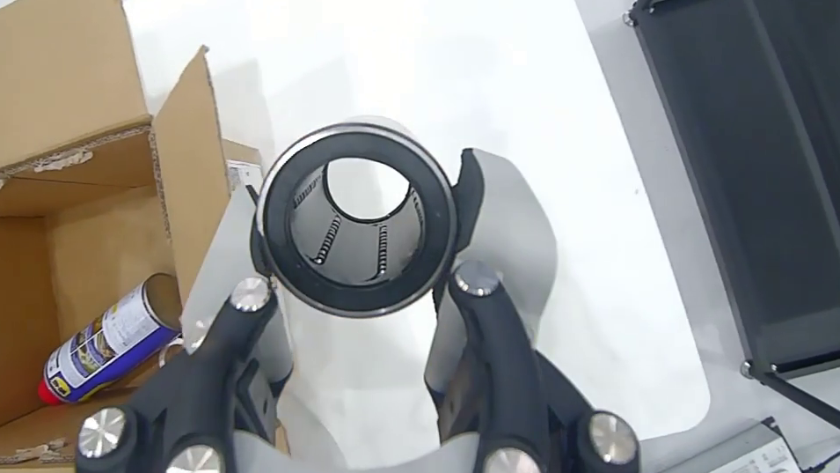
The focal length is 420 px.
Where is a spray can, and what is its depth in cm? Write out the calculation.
Position in the image: (142, 321)
Edges: (93, 320), (130, 369)
Apparent size = √((130 - 93)² + (369 - 320)²) = 61 px
Actual size ≈ 6.2 cm
Distance = focal length × actual size / apparent size = 420 × 6.2 / 61 = 42.7 cm
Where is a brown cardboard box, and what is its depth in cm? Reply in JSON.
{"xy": [36, 185], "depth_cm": 37.8}
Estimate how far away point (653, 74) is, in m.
0.927
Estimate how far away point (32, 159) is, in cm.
32.3
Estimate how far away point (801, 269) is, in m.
0.769
